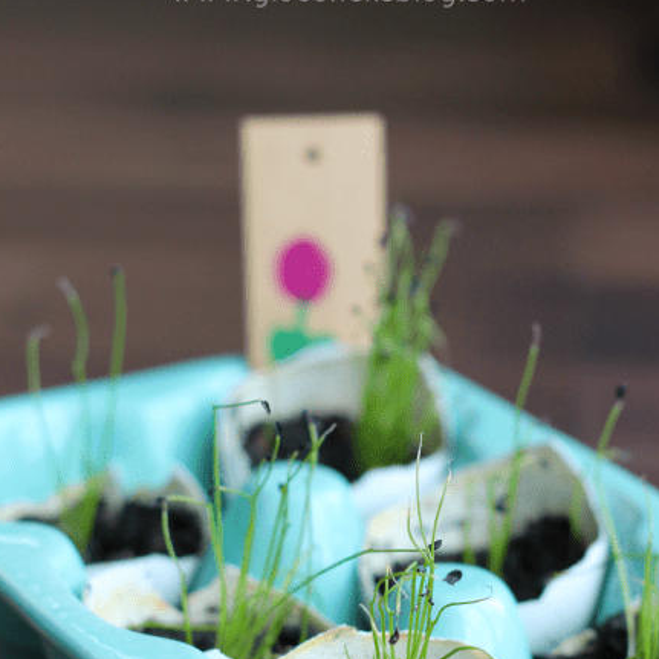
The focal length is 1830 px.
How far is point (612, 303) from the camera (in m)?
0.52
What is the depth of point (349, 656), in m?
0.27
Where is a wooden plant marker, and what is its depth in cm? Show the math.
Location: (312, 231)
Edges: (297, 350), (321, 115)
Size in pixels = sqrt((321 - 297)**2 + (350 - 115)**2) = 236 px
True size ~ 5.1 cm
Distance = focal length * true size / size in pixels = 1830 * 5.1 / 236 = 39.5 cm
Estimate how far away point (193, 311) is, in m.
0.52
